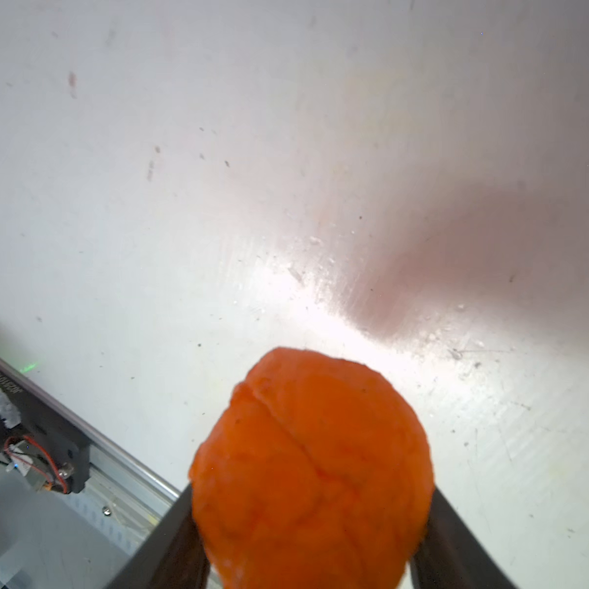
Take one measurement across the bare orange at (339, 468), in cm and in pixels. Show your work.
Physical size ≈ 5.6 cm
Edge pixels: (190, 468), (432, 468)
Apparent size = 432 - 190 = 242 px
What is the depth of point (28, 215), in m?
0.212
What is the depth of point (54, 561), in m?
0.411
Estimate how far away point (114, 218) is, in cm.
18.5
